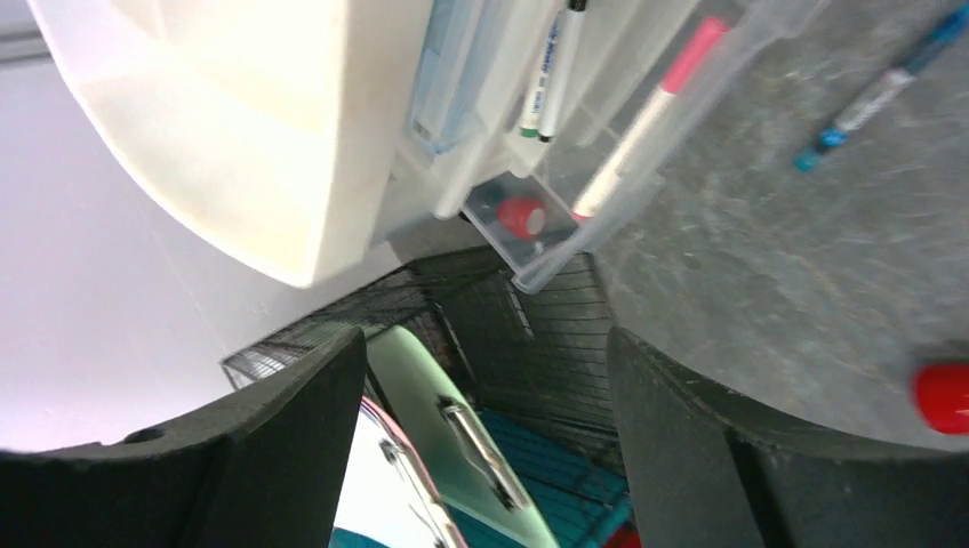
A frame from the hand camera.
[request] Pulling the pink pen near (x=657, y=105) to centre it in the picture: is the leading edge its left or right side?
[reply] left
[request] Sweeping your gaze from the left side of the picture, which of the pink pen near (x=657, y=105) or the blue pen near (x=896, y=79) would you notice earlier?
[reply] the pink pen
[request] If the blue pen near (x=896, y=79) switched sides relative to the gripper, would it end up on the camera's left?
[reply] yes
